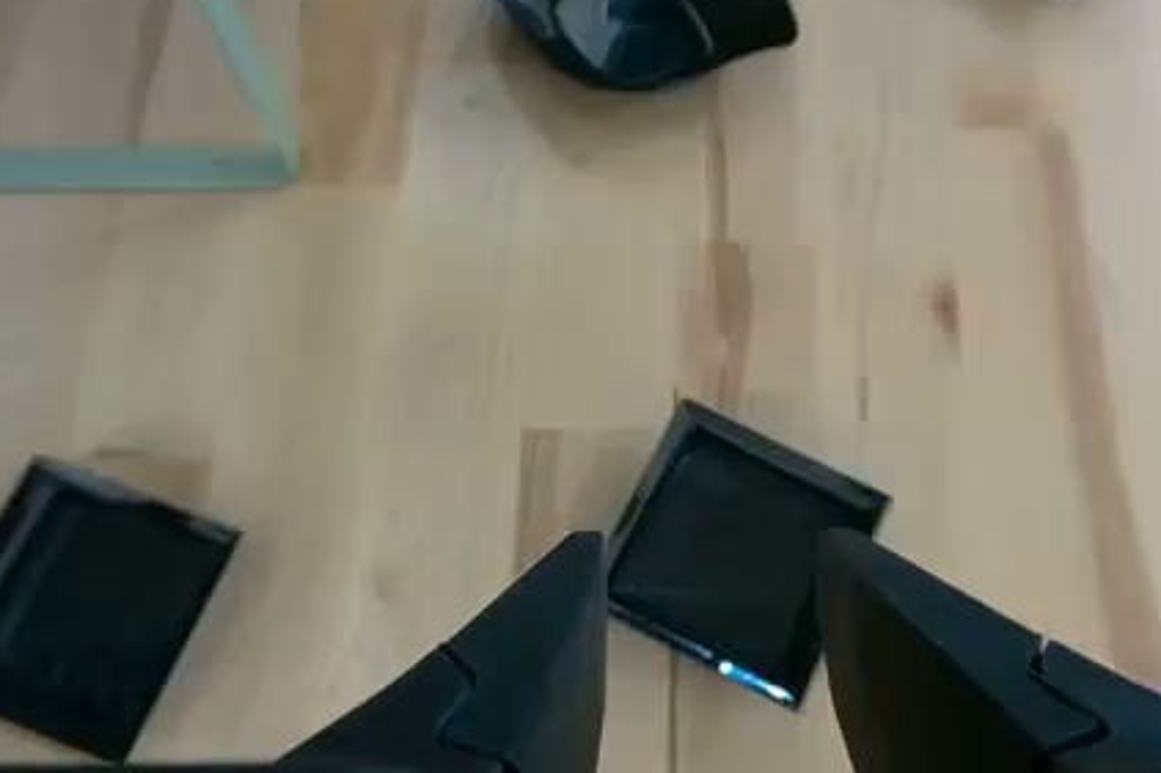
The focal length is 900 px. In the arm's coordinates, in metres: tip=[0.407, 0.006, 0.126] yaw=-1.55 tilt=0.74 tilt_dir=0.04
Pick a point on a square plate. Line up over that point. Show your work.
Square plate: pixel (719, 584)
Where the gripper would land: (699, 686)
Error right in the picture ≈ 0.006 m
Error up in the picture ≈ 0.025 m
Picture right, in the arm's axes = (cos(yaw), sin(yaw)) = (cos(-1.55), sin(-1.55)) = (0.021, -1.000)
Picture up, in the arm's axes = (-sin(yaw), cos(yaw)) = (1.000, 0.021)
Move = error right · picture right + error up · picture up = 0.006 · (0.021, -1.000) + 0.025 · (1.000, 0.021) = (0.025, -0.005) m
Target = tip + move = (0.407, 0.006) + (0.025, -0.005) = (0.432, 0.001) m
Distance to move = √(0.025² + (-0.005)²) = 0.025 m
Lined up to begin with (within 0.02 m)? 0.025 ≥ 0.02, so no
